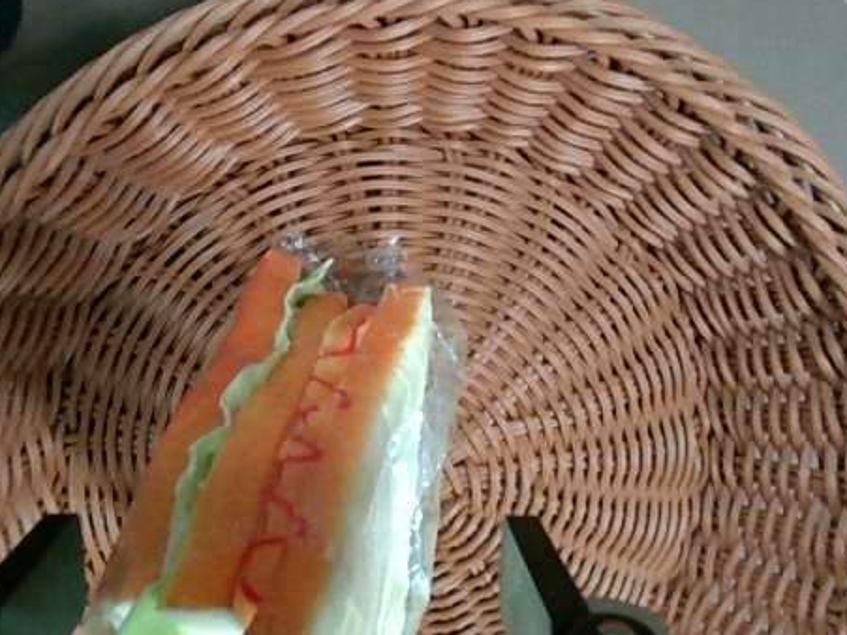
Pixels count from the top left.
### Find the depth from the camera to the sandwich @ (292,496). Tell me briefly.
That's 5.4 inches.

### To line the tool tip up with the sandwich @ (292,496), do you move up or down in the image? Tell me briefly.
That's a move up.

